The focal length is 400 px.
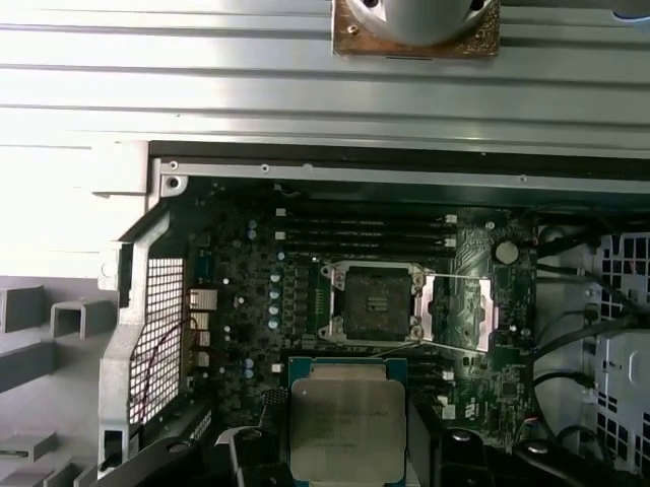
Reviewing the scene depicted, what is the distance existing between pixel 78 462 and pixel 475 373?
1.230 ft

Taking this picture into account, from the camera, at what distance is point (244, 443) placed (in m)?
0.10

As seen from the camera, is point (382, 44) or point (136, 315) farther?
point (382, 44)

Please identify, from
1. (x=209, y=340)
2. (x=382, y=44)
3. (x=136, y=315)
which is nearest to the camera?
(x=136, y=315)

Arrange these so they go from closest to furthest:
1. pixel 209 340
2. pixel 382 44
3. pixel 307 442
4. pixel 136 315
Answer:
pixel 307 442 < pixel 136 315 < pixel 209 340 < pixel 382 44

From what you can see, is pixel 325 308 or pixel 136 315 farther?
pixel 325 308

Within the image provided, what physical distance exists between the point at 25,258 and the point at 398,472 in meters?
0.41

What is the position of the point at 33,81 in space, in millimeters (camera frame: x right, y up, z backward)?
(-287, 165, -394)

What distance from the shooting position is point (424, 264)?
36.0cm

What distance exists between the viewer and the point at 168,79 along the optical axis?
39.2 cm

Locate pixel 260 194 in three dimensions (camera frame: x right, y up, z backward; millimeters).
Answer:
(-53, 46, -345)

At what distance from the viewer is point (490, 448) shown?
0.11 meters

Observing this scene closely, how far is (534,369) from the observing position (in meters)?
0.37

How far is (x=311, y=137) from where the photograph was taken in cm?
38.9

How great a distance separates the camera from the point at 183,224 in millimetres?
264

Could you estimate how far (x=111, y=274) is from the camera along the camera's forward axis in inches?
9.11

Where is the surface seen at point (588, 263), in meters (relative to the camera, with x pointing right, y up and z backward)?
(0.249, -0.015, -0.375)

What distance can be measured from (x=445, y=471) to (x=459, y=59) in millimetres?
390

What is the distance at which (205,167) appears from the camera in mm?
217

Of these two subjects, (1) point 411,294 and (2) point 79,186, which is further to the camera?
(2) point 79,186

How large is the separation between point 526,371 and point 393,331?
125 millimetres

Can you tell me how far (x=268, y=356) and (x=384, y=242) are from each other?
14.6cm

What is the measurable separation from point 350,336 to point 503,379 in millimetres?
143
